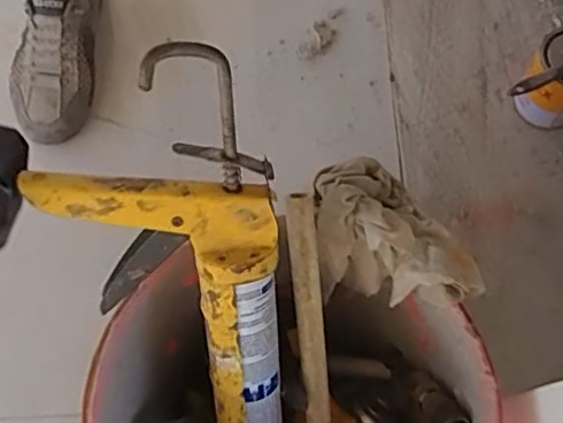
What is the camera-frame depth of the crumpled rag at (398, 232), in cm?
48.4
